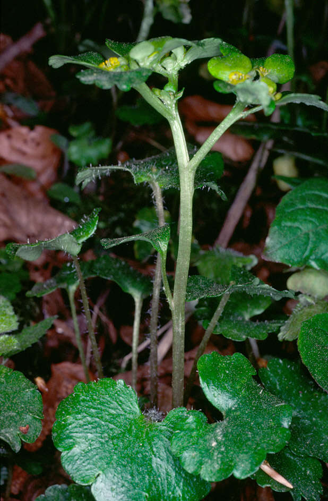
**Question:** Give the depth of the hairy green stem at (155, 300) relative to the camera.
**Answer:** ~7.8 in.

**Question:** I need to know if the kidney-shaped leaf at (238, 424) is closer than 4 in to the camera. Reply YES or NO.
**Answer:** NO.

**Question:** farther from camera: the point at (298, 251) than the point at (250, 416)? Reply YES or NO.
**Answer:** YES.

